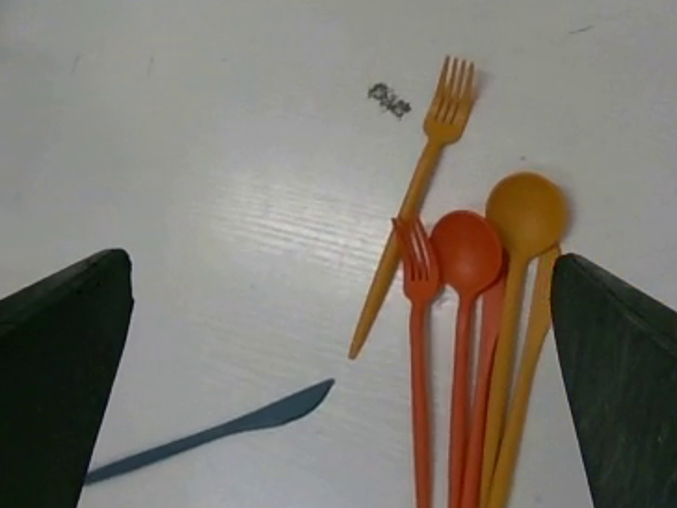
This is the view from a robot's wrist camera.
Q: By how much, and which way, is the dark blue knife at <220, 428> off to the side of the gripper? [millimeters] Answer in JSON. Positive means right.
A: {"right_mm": -80}
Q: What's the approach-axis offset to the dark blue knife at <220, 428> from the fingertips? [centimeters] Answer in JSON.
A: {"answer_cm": 8.0}
